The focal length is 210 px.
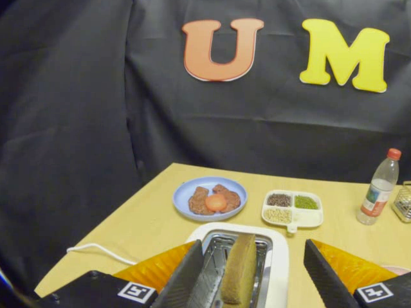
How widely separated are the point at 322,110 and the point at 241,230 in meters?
0.648

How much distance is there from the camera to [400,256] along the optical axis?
24.9 cm

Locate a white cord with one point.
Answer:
(113, 254)

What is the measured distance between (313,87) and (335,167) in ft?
1.257

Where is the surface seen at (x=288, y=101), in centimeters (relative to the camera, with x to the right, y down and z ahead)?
(29.7, -22.6, 70.4)

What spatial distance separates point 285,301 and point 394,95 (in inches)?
34.60

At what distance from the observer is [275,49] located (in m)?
0.650

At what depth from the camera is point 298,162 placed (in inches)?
29.95

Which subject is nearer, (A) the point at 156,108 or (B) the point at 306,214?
(B) the point at 306,214

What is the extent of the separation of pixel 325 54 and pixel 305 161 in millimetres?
498

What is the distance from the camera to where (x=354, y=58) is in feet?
1.807

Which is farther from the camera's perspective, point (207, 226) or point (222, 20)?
point (222, 20)

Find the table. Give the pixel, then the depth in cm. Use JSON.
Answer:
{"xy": [152, 226], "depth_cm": 46.8}

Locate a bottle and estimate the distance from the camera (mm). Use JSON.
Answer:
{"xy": [378, 187], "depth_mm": 354}

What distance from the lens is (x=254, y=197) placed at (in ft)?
1.924

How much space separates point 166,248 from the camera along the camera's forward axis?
15.57 inches

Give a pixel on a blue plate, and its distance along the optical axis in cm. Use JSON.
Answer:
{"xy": [209, 198], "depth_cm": 54.5}

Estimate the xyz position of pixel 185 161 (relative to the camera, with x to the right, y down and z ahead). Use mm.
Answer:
(-89, 38, 915)

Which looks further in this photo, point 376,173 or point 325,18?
point 325,18

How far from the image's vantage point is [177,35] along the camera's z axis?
2.377 ft

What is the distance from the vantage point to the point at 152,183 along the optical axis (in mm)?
679
